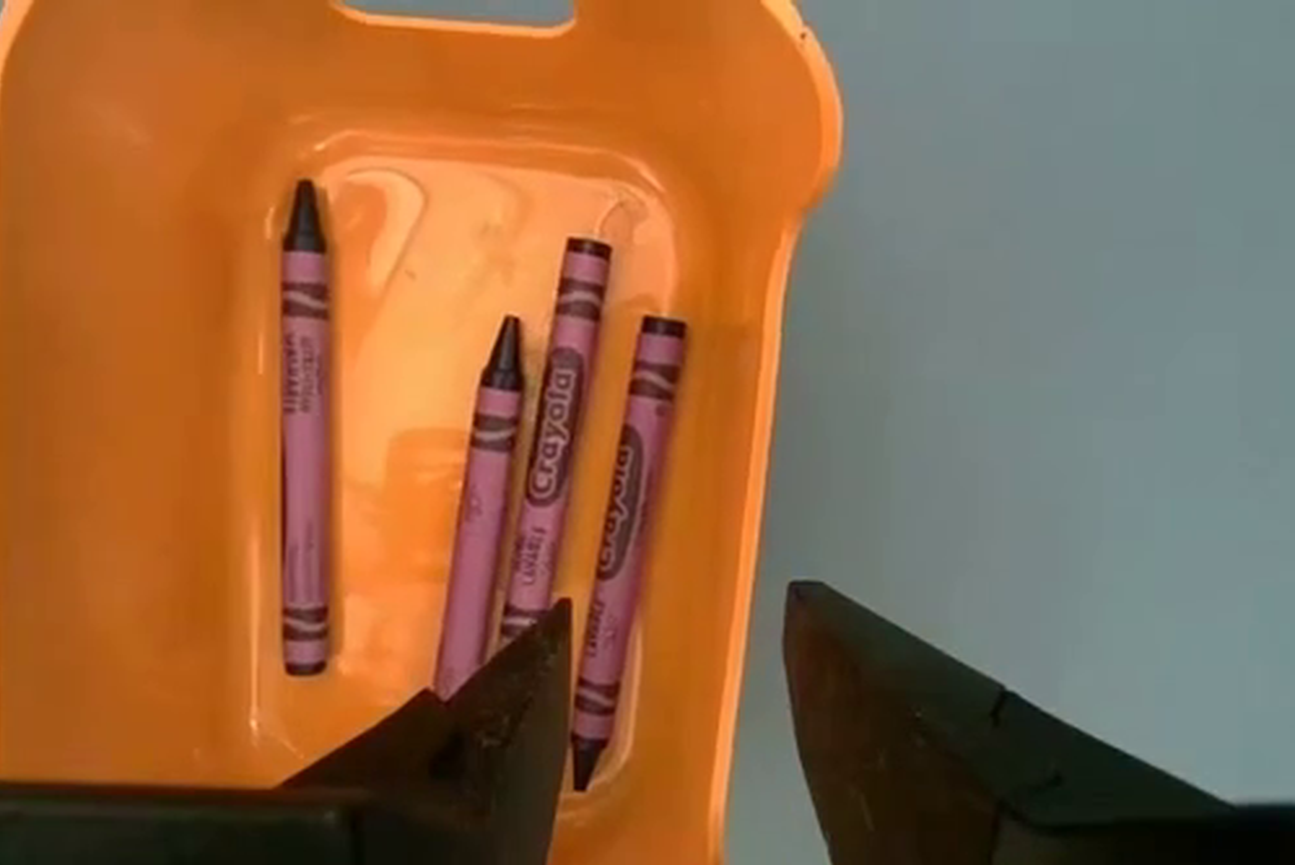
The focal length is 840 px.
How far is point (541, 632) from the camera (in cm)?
8.8
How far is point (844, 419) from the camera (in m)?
0.164
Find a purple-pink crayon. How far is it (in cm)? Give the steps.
Location: (304, 281)
Endpoints: (304, 180), (304, 674)
Apparent size = 674 - 180 = 494 px
Actual size: about 9.2 cm
Distance = focal length * actual size / apparent size = 840 * 9.2 / 494 = 15.6 cm
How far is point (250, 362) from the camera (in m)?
0.156
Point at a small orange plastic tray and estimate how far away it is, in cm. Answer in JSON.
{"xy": [629, 128], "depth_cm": 14.4}
